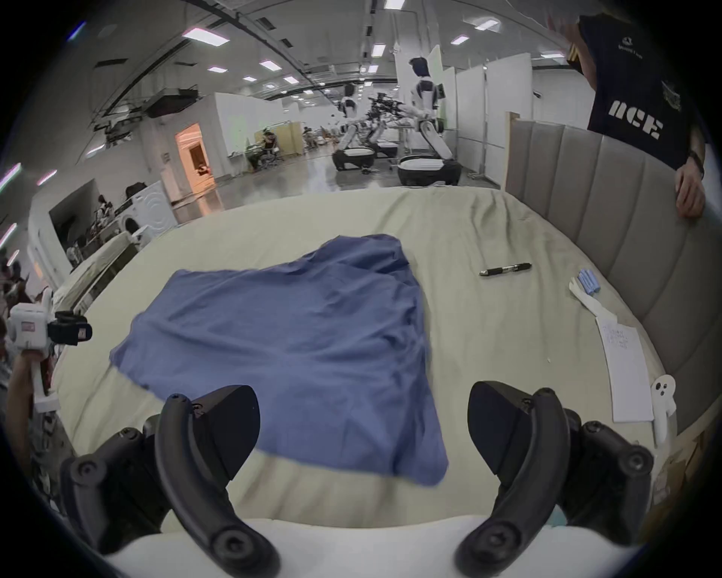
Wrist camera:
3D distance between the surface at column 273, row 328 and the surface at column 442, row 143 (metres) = 2.479
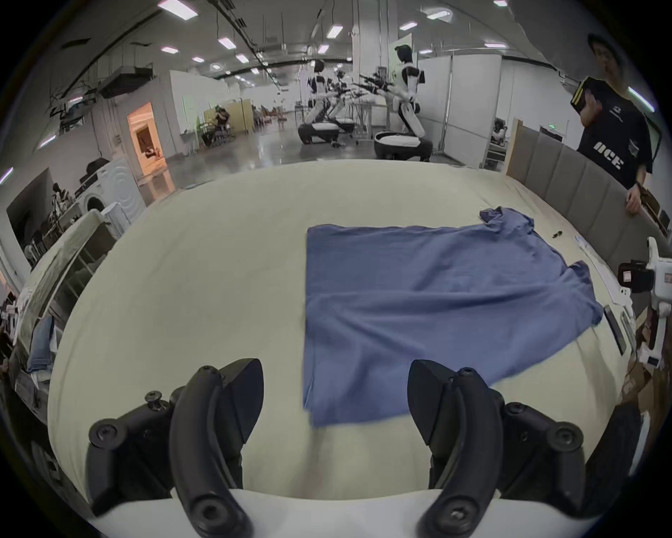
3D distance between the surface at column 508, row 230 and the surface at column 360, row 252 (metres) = 0.401
